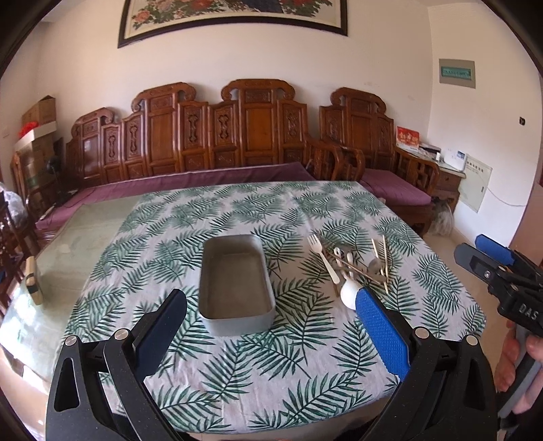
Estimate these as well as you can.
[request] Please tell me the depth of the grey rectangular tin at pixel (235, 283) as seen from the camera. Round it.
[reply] around 0.41 metres
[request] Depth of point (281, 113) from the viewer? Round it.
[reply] around 1.31 metres
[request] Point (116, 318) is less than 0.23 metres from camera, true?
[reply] no
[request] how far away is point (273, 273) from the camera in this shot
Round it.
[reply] around 0.43 metres
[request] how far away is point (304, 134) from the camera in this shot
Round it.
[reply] around 1.38 metres
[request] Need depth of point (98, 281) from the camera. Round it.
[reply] around 0.37 metres
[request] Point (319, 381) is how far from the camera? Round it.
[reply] around 0.24 metres
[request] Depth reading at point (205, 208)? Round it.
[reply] around 0.66 metres
